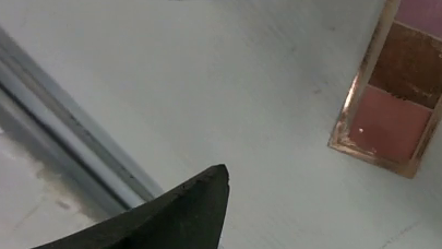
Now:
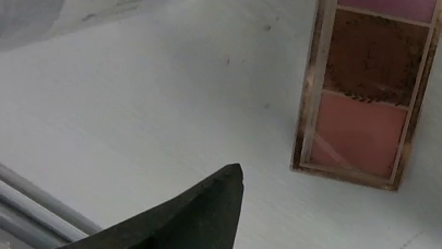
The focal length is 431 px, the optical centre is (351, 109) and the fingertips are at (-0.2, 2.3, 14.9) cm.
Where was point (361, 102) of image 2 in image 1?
[397, 99]
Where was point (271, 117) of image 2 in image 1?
[319, 101]
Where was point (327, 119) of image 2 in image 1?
[366, 109]
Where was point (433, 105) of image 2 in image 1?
out of view
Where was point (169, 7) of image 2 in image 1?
out of view
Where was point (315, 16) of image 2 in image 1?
[376, 25]
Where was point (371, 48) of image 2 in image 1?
[413, 57]
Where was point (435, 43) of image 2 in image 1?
out of view
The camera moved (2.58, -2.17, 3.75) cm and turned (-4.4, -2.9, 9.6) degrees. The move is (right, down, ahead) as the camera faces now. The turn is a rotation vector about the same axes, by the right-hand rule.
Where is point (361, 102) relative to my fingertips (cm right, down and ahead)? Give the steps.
Same point in image 1: (397, 99)
Lens distortion: small
Without the rotation = (397, 99) rotated by (4.4, 2.9, -9.6) degrees = (414, 56)
Shift in x = 414 - 361 = 53 px
Pixels from centre = 414 - 351 = 63 px
Depth = (focal length * move right - pixels from centre * move ahead) / shift = (431 * 2.58 - 63 * 3.75) / 53 = (1111.98 - 236.25) / 53 = 875.73 / 53 = 16.5 cm
Right of the camera = (x - centre x) * depth / focal length = (361 - 351) * 16.5 / 431 = 0.4 cm
Down from the camera = (y - centre y) * depth / focal length = (102 - 109) * 16.5 / 431 = -0.3 cm
From the fingertips = (right, down, depth) - fingertips = (0.4, -0.3, 16.5) - (-0.2, 2.3, 14.9) = (0.6, -2.6, 1.6) cm
Between the fingers? no
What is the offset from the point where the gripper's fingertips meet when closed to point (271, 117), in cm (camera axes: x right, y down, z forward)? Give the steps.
Same point in image 1: (319, 101)
Lens distortion: small
Without the rotation = (319, 101) rotated by (4.4, 2.9, -9.6) degrees = (337, 72)
Shift in x = 337 - 271 = 66 px
Pixels from centre = 337 - 351 = -14 px
Depth = (focal length * move right - pixels from centre * move ahead) / shift = (431 * 2.58 - (-14) * 3.75) / 66 = (1111.98 - (-52.5)) / 66 = 1164.48 / 66 = 17.6 cm
Right of the camera = (x - centre x) * depth / focal length = (271 - 351) * 17.6 / 431 = -3.3 cm
Down from the camera = (y - centre y) * depth / focal length = (117 - 109) * 17.6 / 431 = 0.3 cm
From the fingertips = (right, down, depth) - fingertips = (-3.3, 0.3, 17.6) - (-0.2, 2.3, 14.9) = (-3.1, -2.0, 2.7) cm
Between the fingers? no
